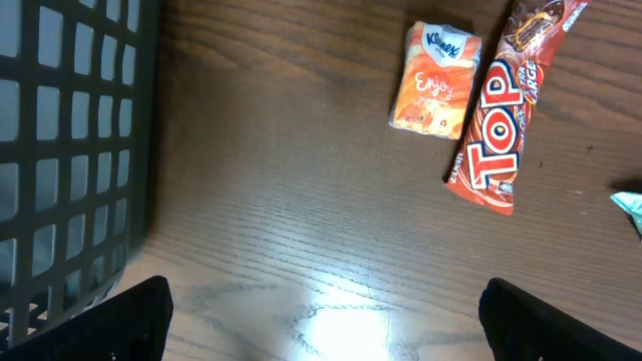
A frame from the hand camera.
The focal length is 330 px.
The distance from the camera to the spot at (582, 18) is 24.3 cm.
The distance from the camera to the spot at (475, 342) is 28.6 cm.
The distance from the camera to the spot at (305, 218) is 28.4 cm.
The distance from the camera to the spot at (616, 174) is 25.6 cm.
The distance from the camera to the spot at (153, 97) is 28.0 cm.
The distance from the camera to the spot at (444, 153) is 26.5 cm.
